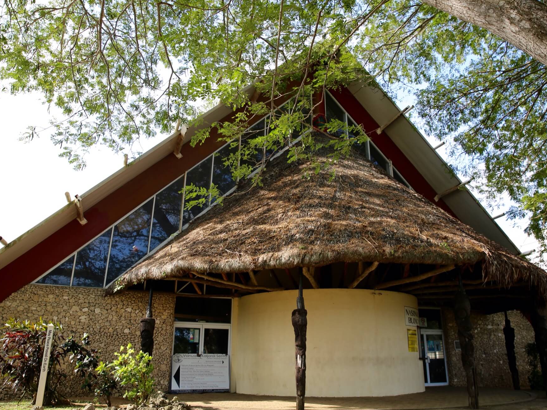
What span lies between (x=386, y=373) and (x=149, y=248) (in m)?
6.02

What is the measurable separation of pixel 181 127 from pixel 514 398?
31.3 feet

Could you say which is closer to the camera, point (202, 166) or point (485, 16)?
point (485, 16)

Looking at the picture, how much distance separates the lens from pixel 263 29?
272 inches

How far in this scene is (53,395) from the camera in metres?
7.27

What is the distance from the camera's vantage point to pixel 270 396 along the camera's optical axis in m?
8.82

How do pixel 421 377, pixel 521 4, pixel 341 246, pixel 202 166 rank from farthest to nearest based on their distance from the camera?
1. pixel 202 166
2. pixel 421 377
3. pixel 341 246
4. pixel 521 4

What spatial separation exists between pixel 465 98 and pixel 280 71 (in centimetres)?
506

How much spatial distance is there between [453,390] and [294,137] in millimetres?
7994

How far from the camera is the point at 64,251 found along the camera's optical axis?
943cm

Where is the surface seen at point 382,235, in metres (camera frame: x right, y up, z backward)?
(1.77, -0.50, -6.87)

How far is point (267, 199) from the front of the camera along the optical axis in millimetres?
9167

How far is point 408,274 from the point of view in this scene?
29.3 feet

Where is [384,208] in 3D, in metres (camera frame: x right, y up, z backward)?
(2.12, -0.07, -8.08)

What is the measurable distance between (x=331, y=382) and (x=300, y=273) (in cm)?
268

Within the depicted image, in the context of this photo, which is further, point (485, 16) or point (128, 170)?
point (128, 170)

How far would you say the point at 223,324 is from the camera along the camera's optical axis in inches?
419

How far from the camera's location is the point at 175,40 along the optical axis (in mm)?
7449

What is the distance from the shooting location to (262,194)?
31.7 feet

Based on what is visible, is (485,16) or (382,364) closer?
(485,16)

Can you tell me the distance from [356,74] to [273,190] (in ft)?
10.5

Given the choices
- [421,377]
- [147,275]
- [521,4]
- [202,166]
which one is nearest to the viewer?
[521,4]

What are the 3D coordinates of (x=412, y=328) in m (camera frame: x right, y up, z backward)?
(3.17, -2.80, -9.61)
